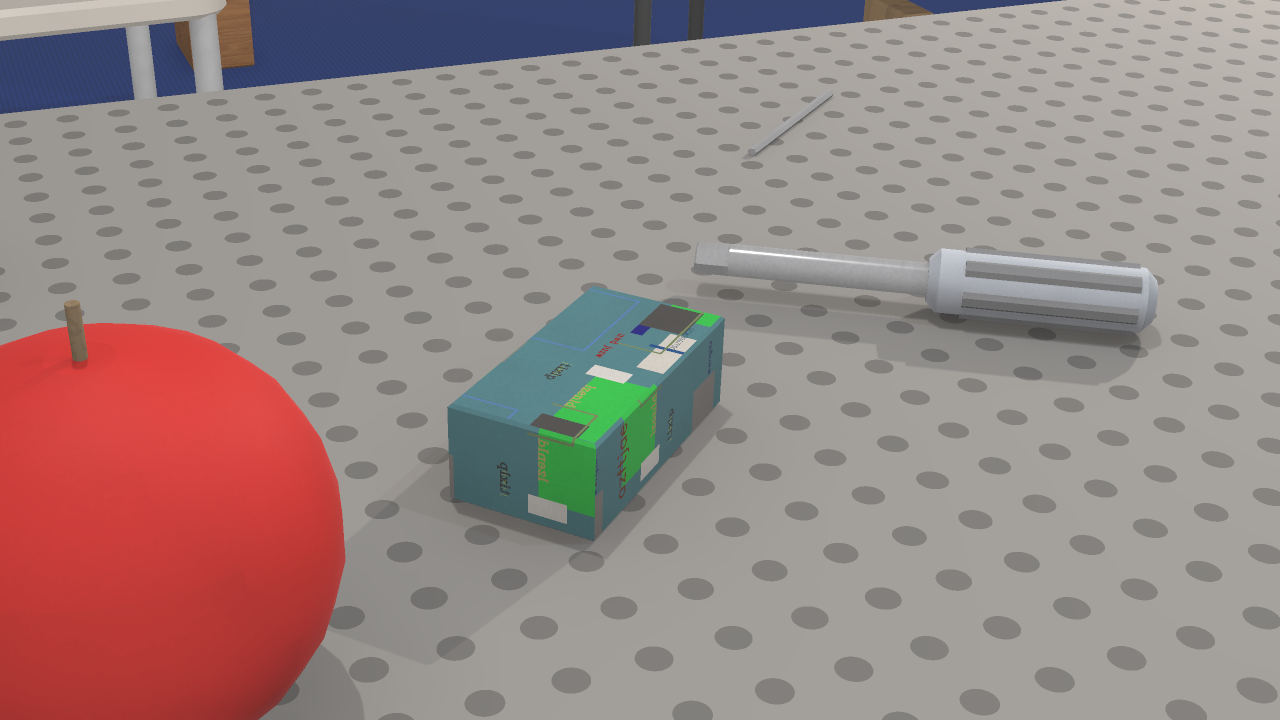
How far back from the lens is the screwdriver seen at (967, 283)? 44.9 cm
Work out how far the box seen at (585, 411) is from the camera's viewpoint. 35.7 cm
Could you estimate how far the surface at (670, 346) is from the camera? 38.5 cm
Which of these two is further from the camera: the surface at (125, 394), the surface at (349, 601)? the surface at (349, 601)
